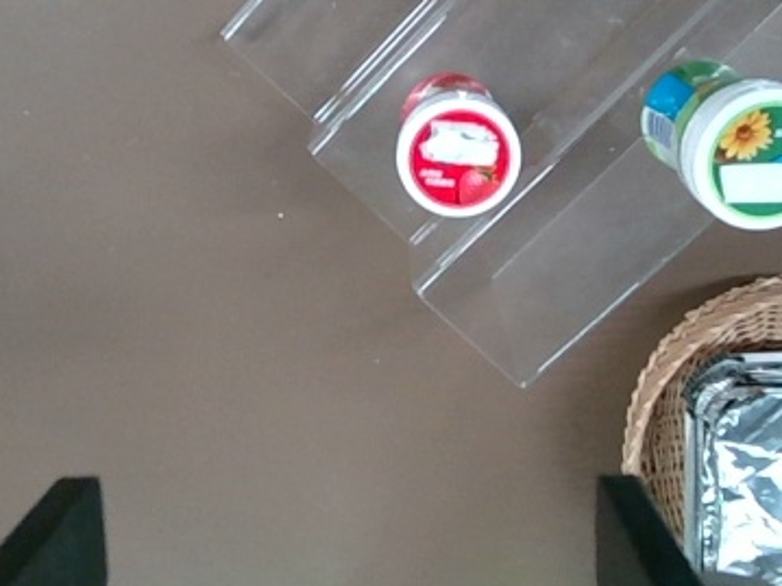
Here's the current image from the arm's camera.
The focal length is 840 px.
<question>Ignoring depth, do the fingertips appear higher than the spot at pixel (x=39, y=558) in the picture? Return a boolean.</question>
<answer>True</answer>
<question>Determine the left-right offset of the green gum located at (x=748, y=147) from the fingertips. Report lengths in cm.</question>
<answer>13.4 centimetres to the right</answer>
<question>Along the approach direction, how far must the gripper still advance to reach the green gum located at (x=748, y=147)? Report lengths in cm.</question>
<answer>16.0 centimetres</answer>
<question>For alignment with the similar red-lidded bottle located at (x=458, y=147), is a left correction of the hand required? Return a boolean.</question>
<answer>False</answer>
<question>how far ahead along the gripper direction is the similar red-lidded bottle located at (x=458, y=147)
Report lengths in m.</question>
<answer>0.223 metres</answer>
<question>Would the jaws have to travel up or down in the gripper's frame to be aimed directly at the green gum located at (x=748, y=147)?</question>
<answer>Up</answer>
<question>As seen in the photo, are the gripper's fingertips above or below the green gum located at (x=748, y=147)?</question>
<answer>Below</answer>
